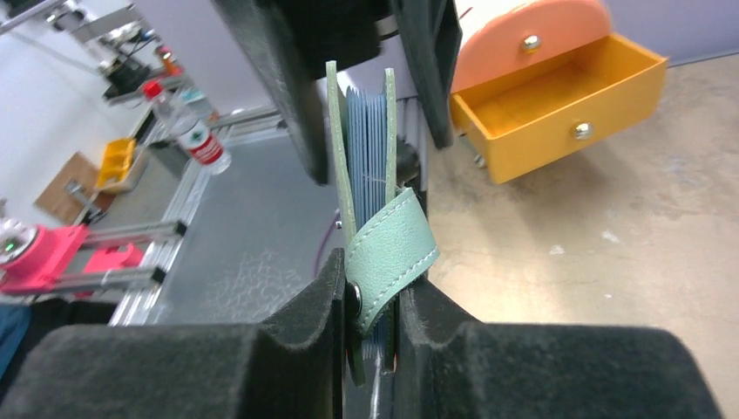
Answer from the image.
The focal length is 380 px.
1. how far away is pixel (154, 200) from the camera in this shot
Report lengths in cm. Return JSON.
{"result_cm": 265.1}
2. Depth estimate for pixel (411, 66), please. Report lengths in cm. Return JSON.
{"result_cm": 14.4}
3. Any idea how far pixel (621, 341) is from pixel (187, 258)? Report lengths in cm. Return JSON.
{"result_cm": 81.1}
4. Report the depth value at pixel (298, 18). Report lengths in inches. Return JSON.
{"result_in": 7.2}
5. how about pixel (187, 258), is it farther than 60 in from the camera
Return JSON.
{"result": false}
